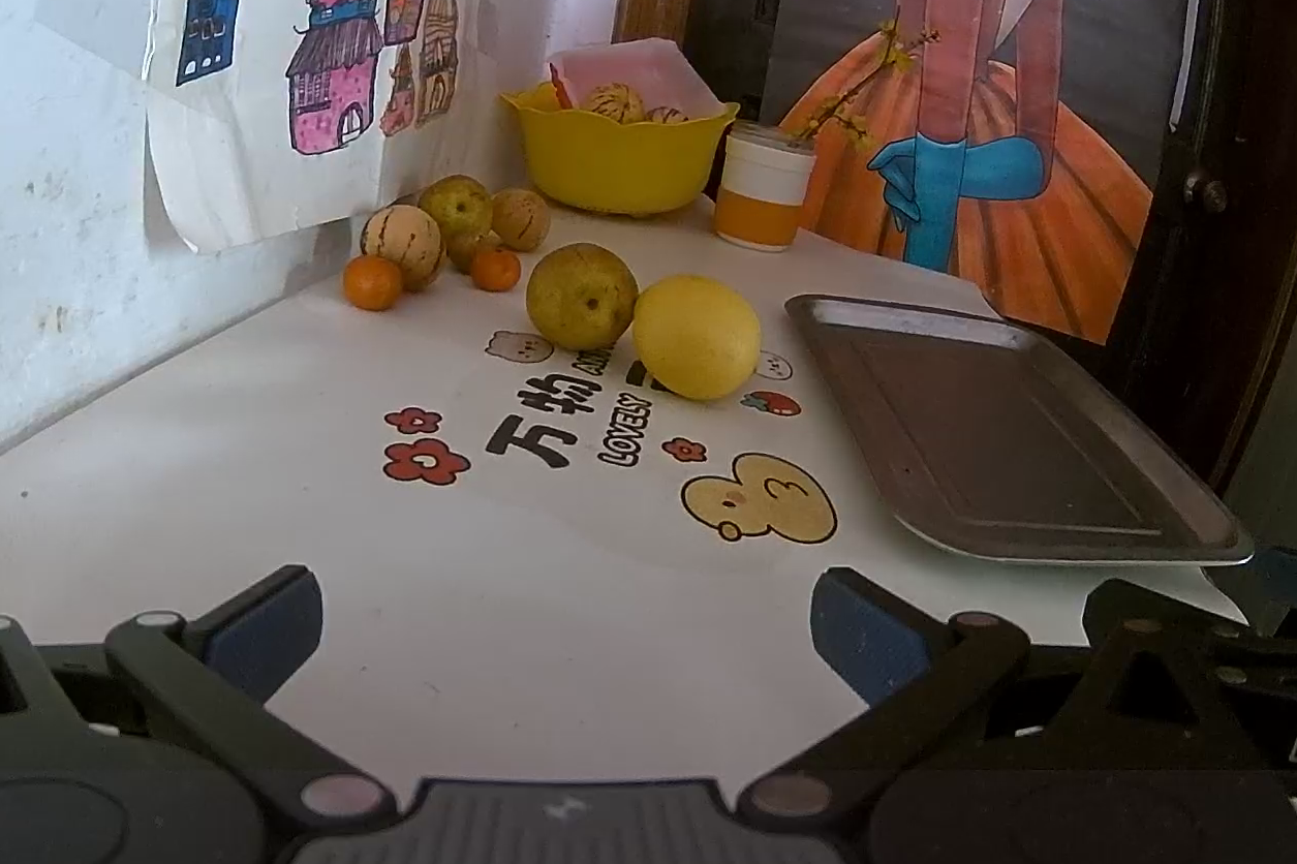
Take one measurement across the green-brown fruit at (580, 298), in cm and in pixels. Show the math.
True size ≈ 5.4 cm
Edge pixels: (560, 346), (602, 247)
Size in the image = √((602 - 560)² + (346 - 247)²) = 108 px
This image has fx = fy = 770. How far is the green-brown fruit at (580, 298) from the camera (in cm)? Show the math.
Distance from the camera = focal length × true size / size in the image = 770 × 5.4 / 108 = 38.5 cm
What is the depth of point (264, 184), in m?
0.339
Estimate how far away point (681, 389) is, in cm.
34.9
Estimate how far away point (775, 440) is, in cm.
33.2
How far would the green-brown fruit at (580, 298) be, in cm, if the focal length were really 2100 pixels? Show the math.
Distance from the camera = focal length × true size / size in the image = 2100 × 5.4 / 108 = 105.0 cm
